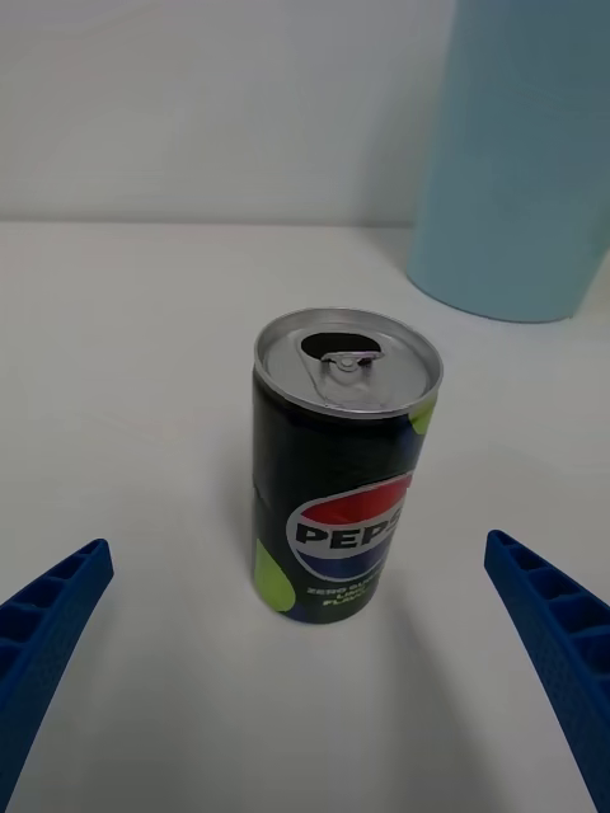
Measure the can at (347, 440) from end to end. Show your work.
Actual span ≈ 10.5 cm
Edges: (347, 309), (347, 618)
Apparent span = 618 − 309 = 309 px
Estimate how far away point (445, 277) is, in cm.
38.5
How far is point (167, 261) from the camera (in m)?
0.429
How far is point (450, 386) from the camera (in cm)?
30.1
